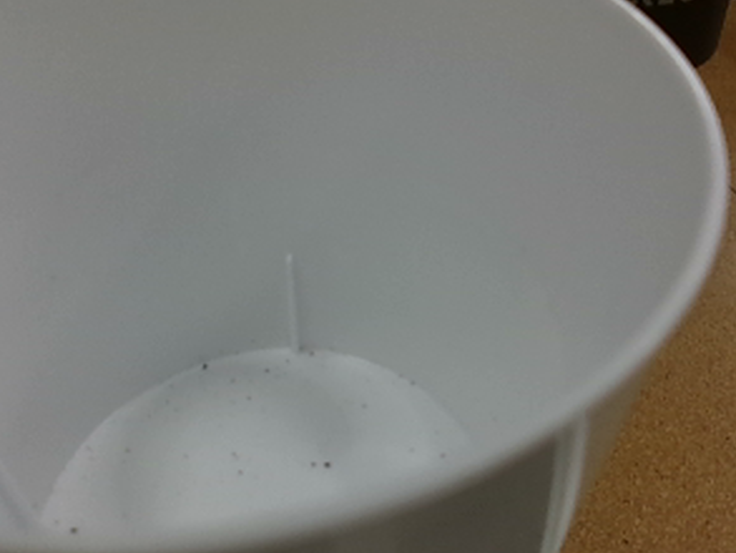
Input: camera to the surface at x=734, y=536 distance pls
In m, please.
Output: 0.382 meters
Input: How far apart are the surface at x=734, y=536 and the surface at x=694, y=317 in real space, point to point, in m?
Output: 0.159 meters
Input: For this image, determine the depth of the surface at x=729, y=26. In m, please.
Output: 0.841 meters
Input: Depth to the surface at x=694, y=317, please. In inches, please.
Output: 19.7 inches
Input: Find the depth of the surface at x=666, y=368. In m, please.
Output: 0.468 meters
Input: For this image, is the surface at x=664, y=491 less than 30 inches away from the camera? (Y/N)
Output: Y
